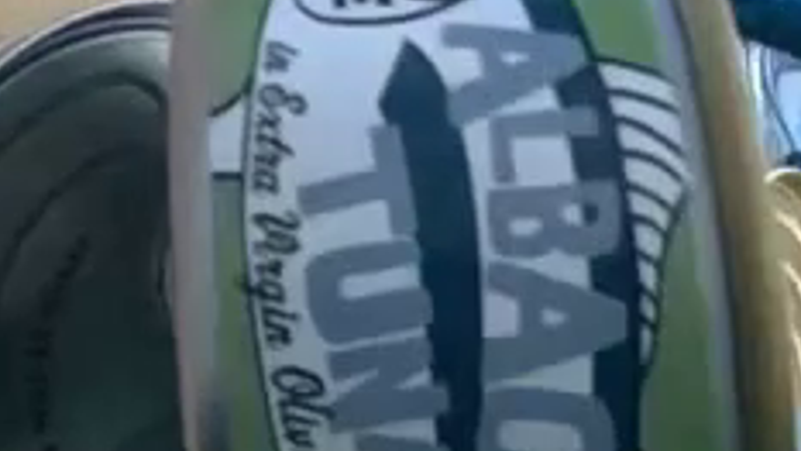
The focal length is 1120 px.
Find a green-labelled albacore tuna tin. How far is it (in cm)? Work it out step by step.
Position in the image: (483, 328)
Endpoints: (181, 356), (781, 304)
Size in pixels = sqrt((781 - 181)**2 + (356 - 304)**2) = 602 px
Actual size ~ 3.6 cm
Depth = focal length * actual size / size in pixels = 1120 * 3.6 / 602 = 6.7 cm
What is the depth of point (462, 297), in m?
0.066
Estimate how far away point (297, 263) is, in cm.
6.7
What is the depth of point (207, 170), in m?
0.070
